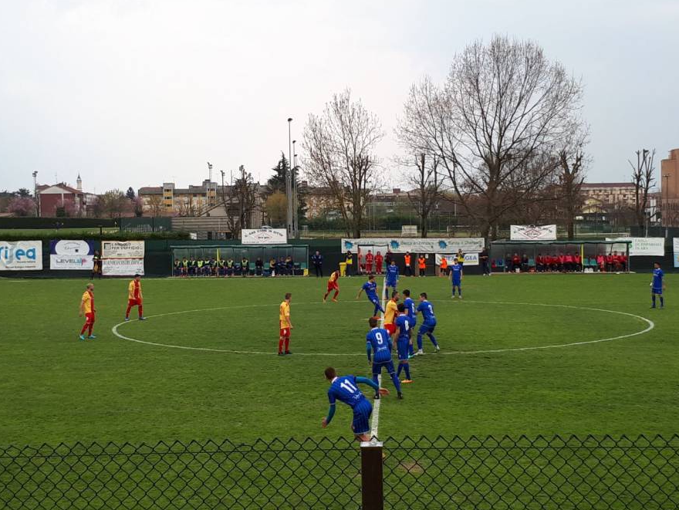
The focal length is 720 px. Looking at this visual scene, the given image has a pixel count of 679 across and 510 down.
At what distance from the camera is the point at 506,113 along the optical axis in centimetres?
6514

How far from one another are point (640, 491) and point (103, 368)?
1410cm

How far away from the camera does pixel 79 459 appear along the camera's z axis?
10.7 metres

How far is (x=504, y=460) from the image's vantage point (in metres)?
10.8

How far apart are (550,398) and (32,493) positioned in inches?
389

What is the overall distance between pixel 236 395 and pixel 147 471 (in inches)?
198

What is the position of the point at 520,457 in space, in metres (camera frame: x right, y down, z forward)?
(2.66, 2.98, 10.57)

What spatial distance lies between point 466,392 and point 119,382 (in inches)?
321

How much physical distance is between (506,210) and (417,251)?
1227cm

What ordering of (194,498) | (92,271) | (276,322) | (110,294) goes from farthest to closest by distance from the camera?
(92,271), (110,294), (276,322), (194,498)

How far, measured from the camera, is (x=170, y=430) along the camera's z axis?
41.9 ft

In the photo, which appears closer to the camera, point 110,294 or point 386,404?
point 386,404

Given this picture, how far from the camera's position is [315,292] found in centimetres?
4270

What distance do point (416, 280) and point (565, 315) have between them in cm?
2250

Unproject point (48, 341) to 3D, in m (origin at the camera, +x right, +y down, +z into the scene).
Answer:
(-9.63, 2.86, 24.10)

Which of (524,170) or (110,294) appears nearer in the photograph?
(110,294)

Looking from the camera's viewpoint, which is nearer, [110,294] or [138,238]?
[110,294]

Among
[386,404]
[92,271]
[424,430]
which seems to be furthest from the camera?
[92,271]

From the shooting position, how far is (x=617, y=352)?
20.6m

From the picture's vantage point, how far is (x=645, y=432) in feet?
39.6

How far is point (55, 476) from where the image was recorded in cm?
1052

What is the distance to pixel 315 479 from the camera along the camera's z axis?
1036 cm

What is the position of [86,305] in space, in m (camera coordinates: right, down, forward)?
(-8.57, 1.70, 24.59)
